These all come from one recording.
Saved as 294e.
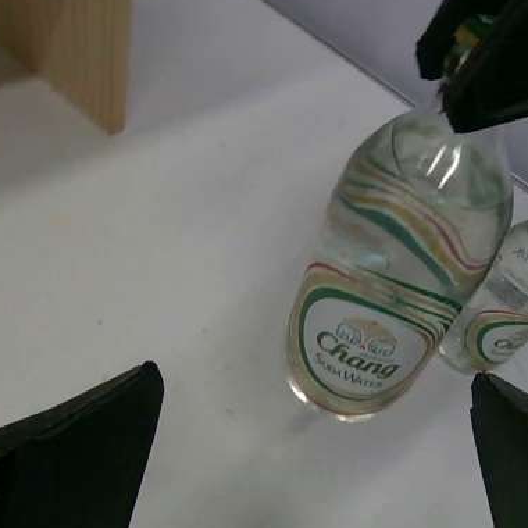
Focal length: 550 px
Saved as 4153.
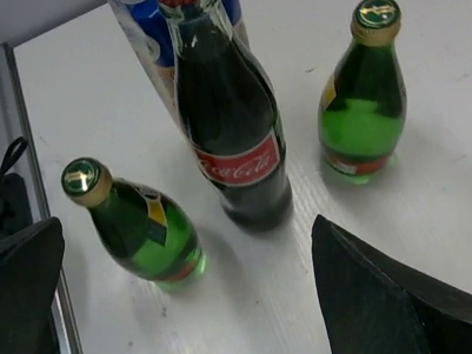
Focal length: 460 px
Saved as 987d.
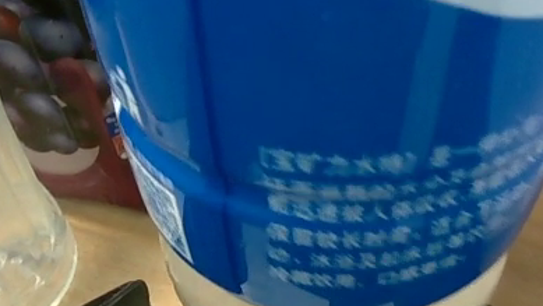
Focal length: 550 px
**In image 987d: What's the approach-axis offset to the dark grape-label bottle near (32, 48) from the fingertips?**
6 cm

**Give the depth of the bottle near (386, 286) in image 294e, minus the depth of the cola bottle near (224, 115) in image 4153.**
-6 cm

